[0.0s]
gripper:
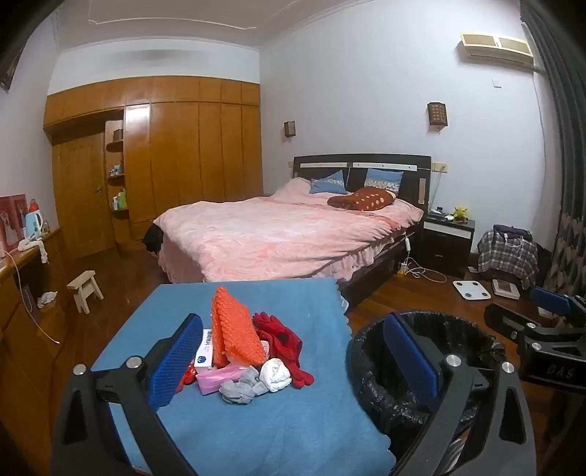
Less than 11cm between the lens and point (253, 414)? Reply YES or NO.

NO

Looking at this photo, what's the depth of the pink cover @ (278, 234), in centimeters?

108.8cm

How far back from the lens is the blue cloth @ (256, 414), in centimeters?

27.6cm

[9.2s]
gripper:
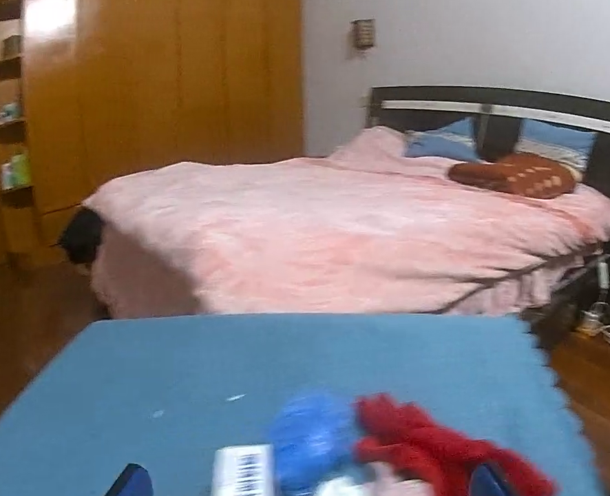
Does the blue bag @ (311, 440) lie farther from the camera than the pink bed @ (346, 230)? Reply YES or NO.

NO

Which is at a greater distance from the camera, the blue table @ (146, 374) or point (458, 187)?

point (458, 187)

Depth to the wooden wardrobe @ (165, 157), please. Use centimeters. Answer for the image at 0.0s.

258.1cm

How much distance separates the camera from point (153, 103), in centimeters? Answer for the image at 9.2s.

288.9cm

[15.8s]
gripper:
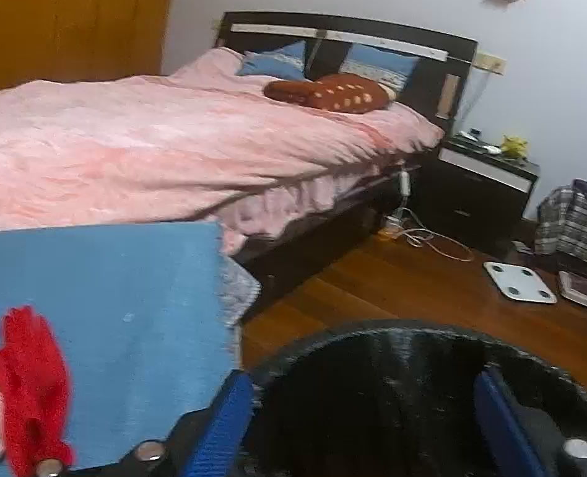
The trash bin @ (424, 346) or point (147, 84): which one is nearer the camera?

the trash bin @ (424, 346)

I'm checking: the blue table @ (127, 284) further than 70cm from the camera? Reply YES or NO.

NO

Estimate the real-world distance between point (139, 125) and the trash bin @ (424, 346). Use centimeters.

84.6cm

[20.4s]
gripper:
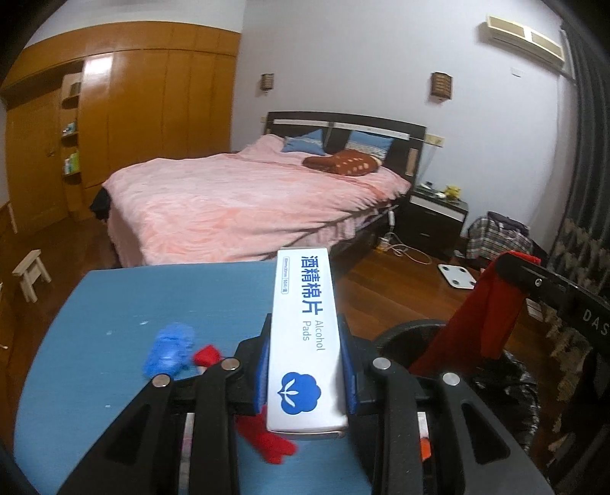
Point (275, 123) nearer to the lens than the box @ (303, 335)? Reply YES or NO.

NO

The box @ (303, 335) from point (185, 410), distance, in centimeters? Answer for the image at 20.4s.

5.8cm

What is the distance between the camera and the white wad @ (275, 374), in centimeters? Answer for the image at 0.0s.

32.2cm

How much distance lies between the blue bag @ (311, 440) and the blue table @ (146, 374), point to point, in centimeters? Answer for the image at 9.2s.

23.3cm

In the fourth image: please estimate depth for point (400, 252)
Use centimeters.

170.5cm

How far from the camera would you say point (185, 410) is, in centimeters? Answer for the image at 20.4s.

6.1cm

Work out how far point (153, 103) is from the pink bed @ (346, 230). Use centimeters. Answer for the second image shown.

261.2cm

